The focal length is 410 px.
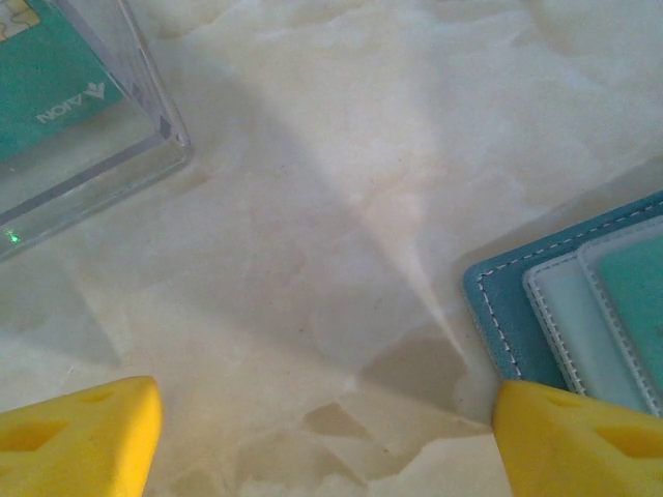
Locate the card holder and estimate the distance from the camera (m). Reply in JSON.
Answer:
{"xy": [508, 311], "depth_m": 0.091}

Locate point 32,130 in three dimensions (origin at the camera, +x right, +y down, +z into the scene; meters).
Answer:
(-0.073, -0.030, 0.100)

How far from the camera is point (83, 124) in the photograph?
0.345 feet

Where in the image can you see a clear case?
(155,145)

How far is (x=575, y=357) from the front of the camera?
85mm

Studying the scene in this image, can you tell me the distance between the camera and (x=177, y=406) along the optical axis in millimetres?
100

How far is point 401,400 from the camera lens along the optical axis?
0.096 meters

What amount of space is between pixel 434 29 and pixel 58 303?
12.3cm

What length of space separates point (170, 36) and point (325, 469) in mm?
122

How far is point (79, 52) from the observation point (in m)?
0.092

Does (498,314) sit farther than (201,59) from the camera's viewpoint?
No

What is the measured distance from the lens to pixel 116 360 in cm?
10.3

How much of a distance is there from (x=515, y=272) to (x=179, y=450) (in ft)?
0.298

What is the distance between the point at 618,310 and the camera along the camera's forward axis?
8.5cm

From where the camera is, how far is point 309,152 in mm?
106

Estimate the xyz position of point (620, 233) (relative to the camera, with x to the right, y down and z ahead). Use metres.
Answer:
(0.068, -0.004, 0.093)

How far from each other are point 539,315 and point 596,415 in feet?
0.073
